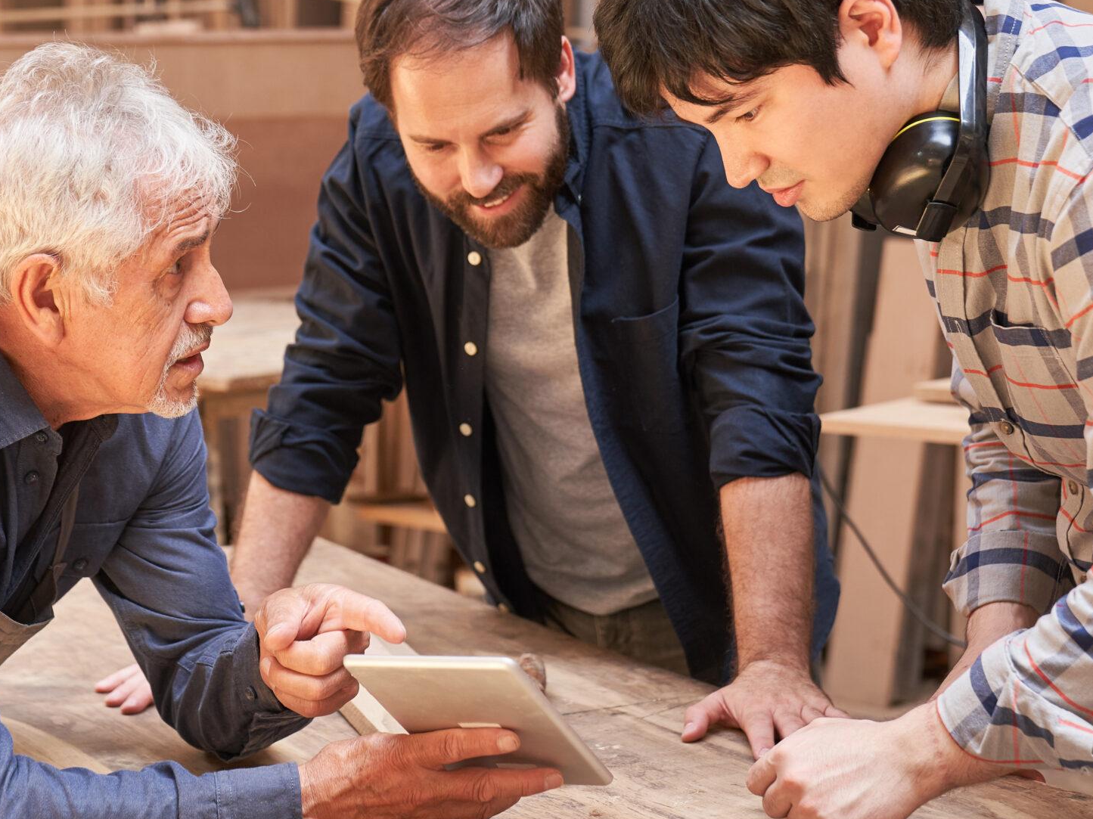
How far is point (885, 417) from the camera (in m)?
3.312
